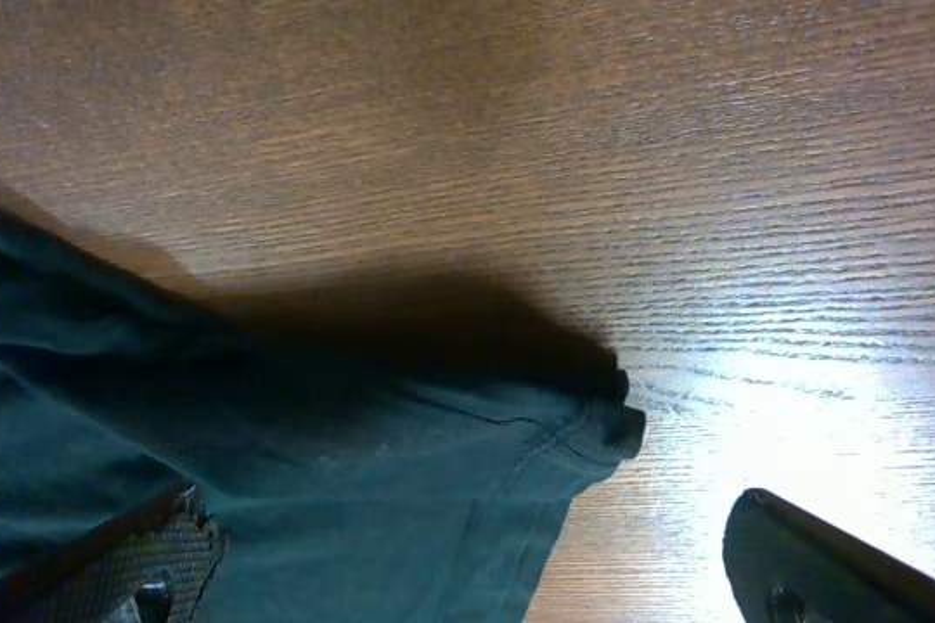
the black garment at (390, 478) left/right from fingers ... Left by 2.8 cm.
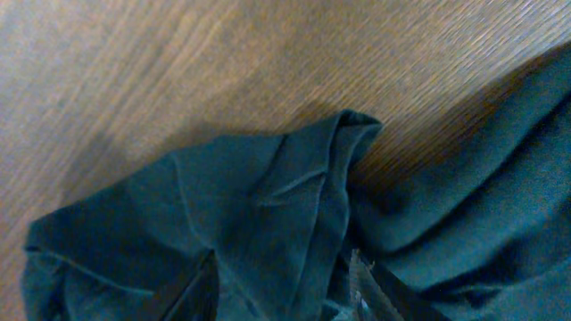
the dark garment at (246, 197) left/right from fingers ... Left by 1.5 cm.
